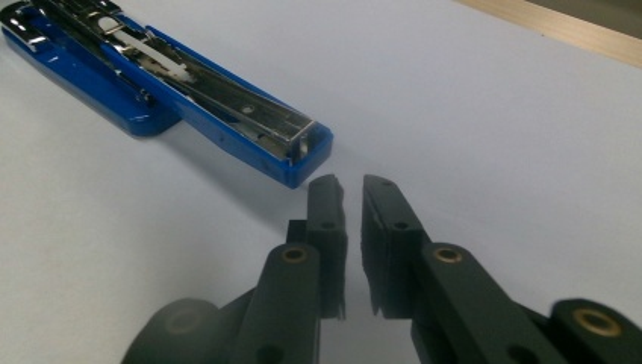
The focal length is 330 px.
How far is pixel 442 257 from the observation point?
68 mm

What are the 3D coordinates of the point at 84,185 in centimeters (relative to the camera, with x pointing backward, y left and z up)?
(-13.9, 10.1, -0.2)

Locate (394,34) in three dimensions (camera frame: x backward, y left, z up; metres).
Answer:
(-0.224, -0.050, 0.100)

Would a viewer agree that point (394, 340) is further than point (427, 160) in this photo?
No

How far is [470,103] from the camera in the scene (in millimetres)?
185

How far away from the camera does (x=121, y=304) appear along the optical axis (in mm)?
113

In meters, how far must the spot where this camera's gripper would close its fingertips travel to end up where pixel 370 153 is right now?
0.053

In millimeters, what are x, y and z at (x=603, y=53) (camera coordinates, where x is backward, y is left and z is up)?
(-265, -229, 103)

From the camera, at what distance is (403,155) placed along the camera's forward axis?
160 mm

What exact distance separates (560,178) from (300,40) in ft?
0.544

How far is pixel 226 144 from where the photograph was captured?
12.6 centimetres

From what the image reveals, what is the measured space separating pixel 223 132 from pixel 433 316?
0.092 m

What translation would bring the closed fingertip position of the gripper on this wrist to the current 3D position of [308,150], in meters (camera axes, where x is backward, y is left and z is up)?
(-0.001, 0.013, 0.017)

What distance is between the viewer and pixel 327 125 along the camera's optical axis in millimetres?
169

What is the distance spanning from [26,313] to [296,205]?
99 millimetres

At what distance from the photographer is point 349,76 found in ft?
0.635

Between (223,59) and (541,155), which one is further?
(223,59)

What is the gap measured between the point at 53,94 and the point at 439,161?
0.200 metres

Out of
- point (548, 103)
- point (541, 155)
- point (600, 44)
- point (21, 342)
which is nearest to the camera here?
point (21, 342)

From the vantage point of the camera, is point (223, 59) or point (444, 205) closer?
point (444, 205)

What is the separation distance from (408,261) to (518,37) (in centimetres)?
23.4

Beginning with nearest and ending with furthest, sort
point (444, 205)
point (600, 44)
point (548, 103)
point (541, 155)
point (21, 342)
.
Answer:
point (21, 342) < point (444, 205) < point (541, 155) < point (548, 103) < point (600, 44)

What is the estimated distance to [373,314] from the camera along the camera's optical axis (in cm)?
11.5

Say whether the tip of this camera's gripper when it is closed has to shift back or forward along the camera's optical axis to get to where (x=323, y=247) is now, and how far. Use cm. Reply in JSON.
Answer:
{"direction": "back", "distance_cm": 3.8}

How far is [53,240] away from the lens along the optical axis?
0.408 feet

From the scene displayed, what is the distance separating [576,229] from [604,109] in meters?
0.095

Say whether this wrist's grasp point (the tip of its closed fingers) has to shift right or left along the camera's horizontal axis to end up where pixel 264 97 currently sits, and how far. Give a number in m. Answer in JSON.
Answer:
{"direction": "left", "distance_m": 0.030}
